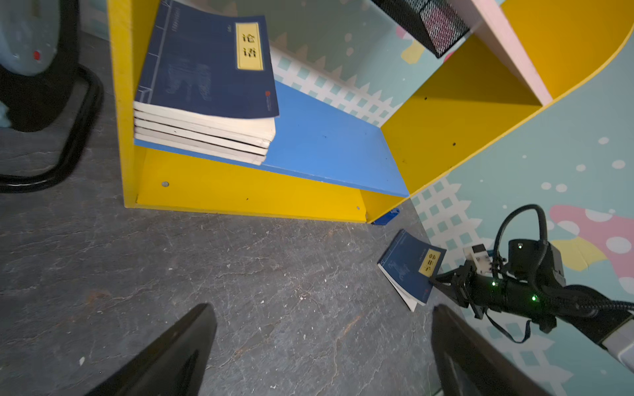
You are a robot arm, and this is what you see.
With col = int(2 * x / width), which index would the top navy book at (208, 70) get, column 0 or column 1? Answer in JSON. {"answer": "column 0"}
Rotate the picture 90 degrees clockwise: which edge, top or bottom, is the top navy book now closer to? Answer in JSON. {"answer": "top"}
